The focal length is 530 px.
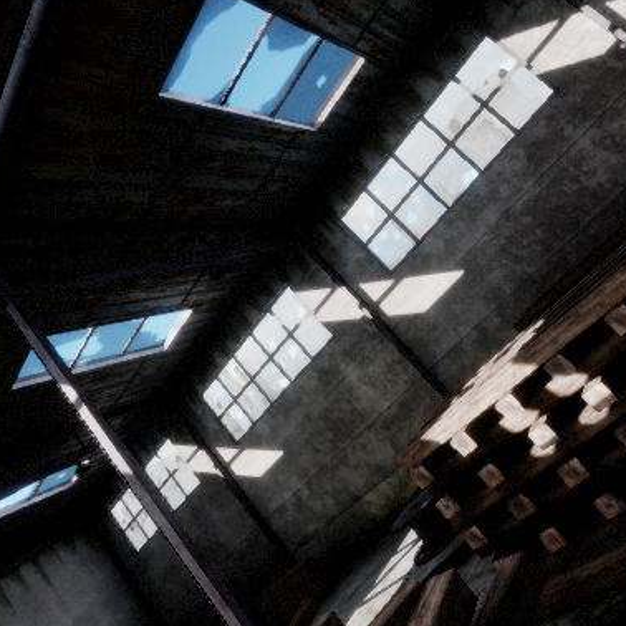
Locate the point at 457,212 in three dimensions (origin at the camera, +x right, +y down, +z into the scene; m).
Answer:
(3.37, -2.35, 12.04)

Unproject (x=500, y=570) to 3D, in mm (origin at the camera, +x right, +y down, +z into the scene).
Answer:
(1393, 1878, 4035)

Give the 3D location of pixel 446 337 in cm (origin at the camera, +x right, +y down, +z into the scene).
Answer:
(327, 54, 1292)

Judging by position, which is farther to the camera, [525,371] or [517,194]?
[517,194]

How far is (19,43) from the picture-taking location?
6.35m

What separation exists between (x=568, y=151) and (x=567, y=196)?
3.00 ft

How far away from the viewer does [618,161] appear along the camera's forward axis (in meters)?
10.2

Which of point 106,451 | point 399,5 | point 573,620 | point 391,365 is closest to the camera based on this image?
point 573,620

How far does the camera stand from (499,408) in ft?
19.7

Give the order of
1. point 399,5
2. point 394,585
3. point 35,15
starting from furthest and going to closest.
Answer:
1. point 394,585
2. point 399,5
3. point 35,15

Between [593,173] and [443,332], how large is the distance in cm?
485

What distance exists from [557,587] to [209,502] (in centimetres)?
1512

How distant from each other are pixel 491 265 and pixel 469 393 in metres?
5.86

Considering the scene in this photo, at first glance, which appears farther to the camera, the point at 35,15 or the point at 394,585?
the point at 394,585

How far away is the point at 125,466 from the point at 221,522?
12658mm

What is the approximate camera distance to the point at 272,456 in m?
16.8

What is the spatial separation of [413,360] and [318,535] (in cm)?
682

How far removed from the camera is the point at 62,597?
20.6 m

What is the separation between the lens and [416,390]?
13.7 meters

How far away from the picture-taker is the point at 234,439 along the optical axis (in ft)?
57.7

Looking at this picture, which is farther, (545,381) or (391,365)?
(391,365)

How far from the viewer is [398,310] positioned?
13420 mm

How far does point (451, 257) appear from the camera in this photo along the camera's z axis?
12.4m
